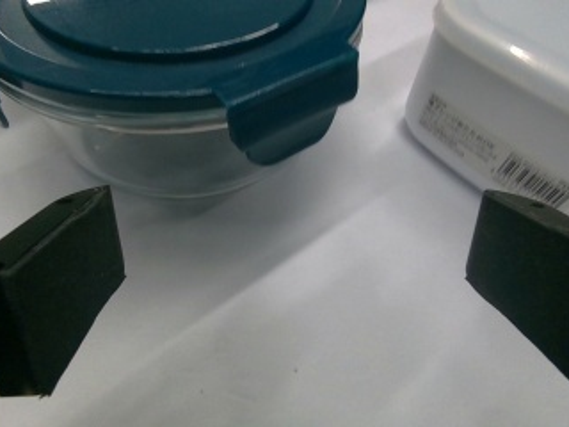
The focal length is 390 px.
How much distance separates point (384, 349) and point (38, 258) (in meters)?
0.113

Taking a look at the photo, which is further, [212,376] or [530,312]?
[212,376]

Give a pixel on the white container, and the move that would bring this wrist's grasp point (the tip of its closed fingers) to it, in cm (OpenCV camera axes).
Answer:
[550, 80], offset (8.7, -4.8, 2.6)

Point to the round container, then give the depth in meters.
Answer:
(159, 80), 0.107 meters

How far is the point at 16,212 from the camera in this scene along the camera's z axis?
0.513 ft

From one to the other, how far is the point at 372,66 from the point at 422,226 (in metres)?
0.117

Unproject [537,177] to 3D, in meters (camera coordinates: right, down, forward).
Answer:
(0.102, -0.015, 0.159)

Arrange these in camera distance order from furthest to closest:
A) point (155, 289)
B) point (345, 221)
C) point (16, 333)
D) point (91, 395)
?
point (345, 221) → point (155, 289) → point (91, 395) → point (16, 333)

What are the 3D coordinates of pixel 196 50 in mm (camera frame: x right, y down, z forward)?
(-26, -49, 115)

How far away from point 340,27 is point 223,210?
0.084m

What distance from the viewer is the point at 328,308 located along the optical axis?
0.144 metres

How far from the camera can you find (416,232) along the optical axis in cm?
16.8

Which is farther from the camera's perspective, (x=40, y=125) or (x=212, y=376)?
(x=40, y=125)

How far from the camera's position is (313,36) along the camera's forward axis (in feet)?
0.417

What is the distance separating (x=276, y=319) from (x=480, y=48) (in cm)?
12.7

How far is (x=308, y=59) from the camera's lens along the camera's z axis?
11.7 centimetres

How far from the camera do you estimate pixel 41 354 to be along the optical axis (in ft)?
0.215

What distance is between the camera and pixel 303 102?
0.381 ft

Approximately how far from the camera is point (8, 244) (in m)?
0.067
